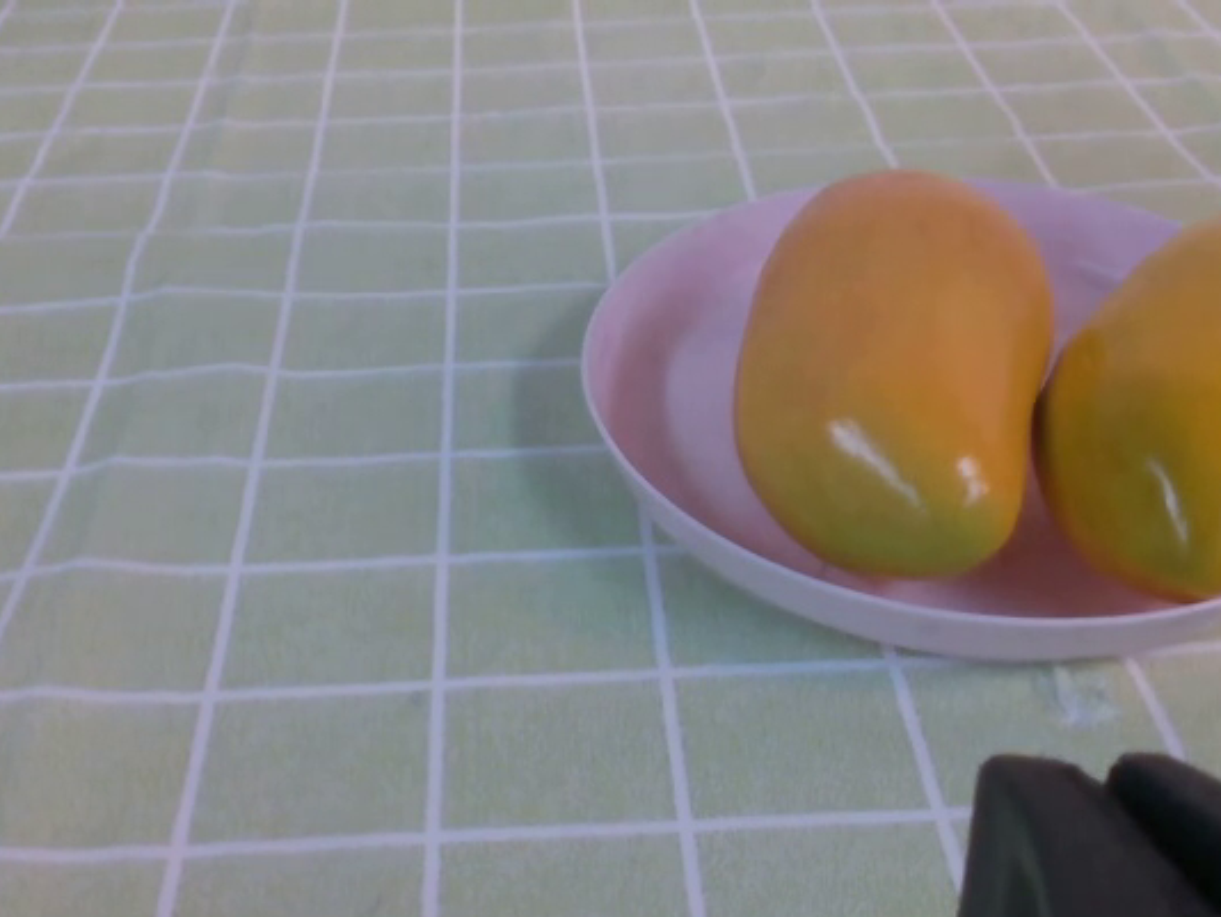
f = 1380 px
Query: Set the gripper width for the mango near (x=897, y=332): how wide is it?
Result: about 62 millimetres
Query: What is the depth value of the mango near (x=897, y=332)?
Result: about 279 millimetres
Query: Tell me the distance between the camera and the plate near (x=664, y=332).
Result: about 376 millimetres
